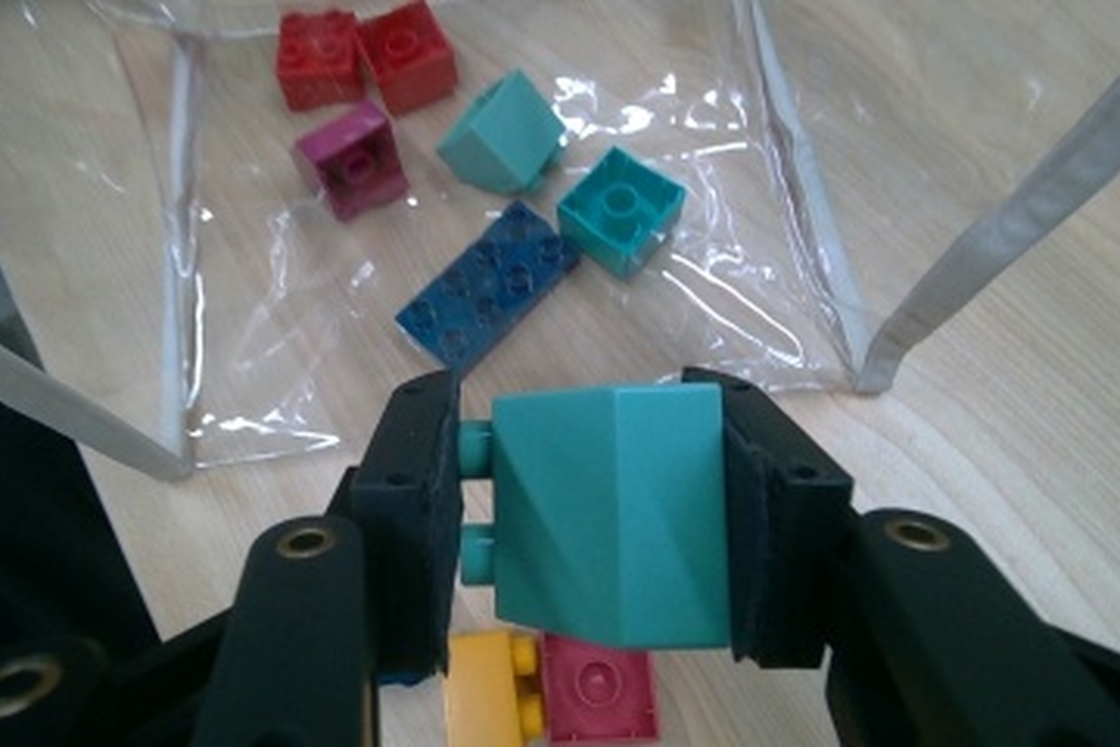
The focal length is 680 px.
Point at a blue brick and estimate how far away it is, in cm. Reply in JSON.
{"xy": [508, 269], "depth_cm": 23.7}
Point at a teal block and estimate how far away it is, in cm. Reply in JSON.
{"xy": [499, 147], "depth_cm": 23.7}
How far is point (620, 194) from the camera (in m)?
0.234
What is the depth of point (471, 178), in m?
0.257
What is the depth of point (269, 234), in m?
0.263
